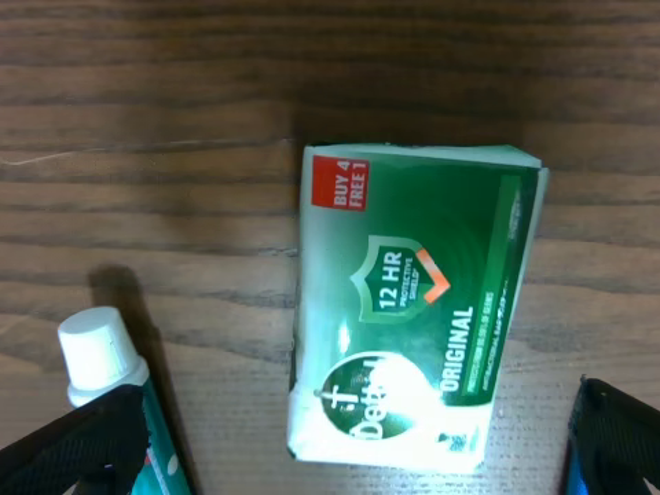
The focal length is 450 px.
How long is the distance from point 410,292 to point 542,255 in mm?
50

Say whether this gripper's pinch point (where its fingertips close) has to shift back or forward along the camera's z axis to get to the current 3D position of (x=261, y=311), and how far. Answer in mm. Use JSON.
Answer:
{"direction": "forward", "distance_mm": 45}

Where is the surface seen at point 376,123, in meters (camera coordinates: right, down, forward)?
(0.013, -0.034, 0.120)

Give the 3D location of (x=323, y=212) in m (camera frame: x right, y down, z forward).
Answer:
(-0.001, -0.008, 0.101)

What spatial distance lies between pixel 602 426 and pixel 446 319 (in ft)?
0.123

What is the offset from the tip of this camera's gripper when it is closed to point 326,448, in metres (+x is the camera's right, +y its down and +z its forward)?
(-0.004, 0.021, 0.026)

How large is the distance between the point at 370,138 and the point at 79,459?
9.6 cm

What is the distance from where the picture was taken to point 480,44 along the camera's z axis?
0.367 feet

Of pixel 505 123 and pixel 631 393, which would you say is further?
pixel 631 393

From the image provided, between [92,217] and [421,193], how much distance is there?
0.321ft

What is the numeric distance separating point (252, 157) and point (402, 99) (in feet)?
0.144

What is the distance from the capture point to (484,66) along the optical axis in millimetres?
114

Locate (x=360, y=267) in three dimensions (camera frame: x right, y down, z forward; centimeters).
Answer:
(0.7, 0.5, 10.3)

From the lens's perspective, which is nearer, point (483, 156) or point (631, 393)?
point (483, 156)

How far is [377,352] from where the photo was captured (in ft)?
0.357

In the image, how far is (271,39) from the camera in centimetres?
11.6

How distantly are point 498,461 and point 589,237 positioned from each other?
8.3cm

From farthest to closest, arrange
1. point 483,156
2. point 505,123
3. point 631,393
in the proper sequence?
point 631,393, point 505,123, point 483,156

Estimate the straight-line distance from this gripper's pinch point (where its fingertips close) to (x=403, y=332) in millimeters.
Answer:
23

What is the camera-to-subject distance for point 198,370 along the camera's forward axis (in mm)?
149

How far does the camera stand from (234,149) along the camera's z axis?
125 millimetres

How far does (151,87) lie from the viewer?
0.122 metres

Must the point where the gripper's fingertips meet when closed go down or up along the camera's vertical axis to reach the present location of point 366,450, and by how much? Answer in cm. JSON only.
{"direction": "down", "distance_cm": 2.1}

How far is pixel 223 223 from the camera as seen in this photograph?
13.2cm

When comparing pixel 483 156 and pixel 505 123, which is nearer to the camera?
pixel 483 156

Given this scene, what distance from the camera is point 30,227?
5.41 inches

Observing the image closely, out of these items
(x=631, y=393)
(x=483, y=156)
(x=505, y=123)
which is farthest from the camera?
(x=631, y=393)
